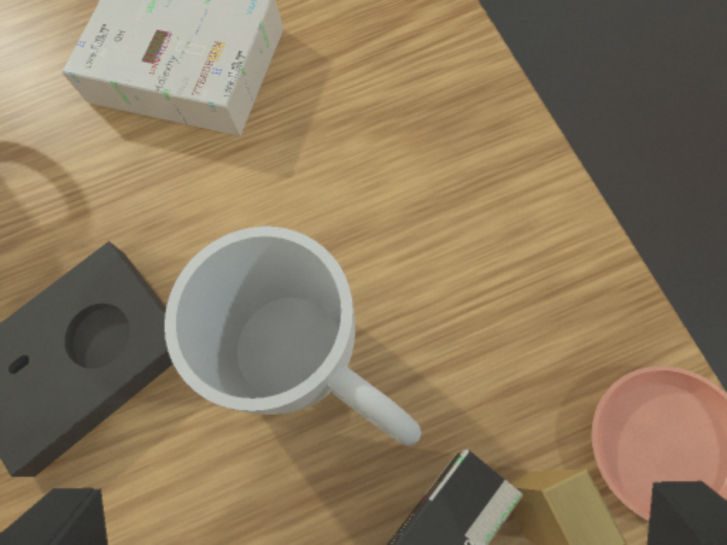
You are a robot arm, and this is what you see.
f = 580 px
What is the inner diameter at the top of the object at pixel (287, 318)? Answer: 0.06m.
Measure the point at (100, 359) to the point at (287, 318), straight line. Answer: 0.09m.
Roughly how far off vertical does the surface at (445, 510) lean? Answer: 90°.
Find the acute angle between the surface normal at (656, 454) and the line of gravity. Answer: 0°.
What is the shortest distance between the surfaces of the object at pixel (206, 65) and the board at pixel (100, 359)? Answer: 0.08m.
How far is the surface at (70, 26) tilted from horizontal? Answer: 0°.
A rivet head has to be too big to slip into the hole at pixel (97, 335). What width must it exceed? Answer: 0.03m.
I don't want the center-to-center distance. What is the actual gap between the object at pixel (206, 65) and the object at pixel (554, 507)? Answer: 0.23m.
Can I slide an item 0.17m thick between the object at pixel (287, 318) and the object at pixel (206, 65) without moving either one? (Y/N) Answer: N.
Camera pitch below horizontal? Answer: 70°.
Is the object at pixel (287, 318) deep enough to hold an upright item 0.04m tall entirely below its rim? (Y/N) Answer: Y.
